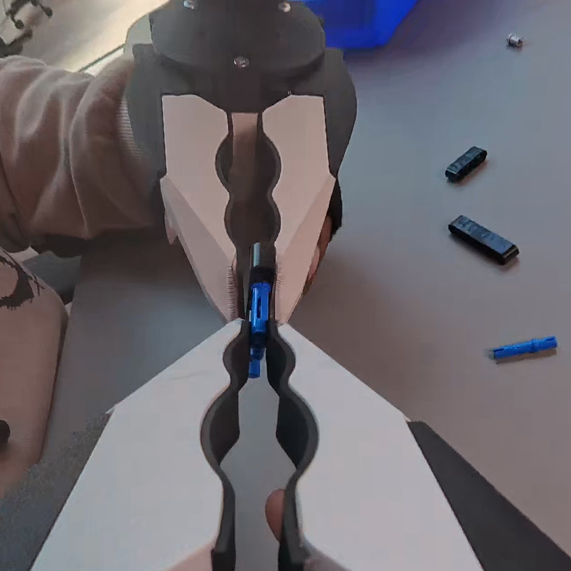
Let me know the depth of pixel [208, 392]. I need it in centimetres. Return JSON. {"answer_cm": 9.8}
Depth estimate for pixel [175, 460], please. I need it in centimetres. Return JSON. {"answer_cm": 8.0}
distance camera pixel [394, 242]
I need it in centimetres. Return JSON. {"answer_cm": 28.6}
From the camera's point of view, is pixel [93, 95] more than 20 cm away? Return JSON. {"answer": true}
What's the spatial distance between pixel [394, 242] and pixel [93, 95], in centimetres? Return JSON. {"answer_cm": 20.7}
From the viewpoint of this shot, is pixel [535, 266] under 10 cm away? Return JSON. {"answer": false}
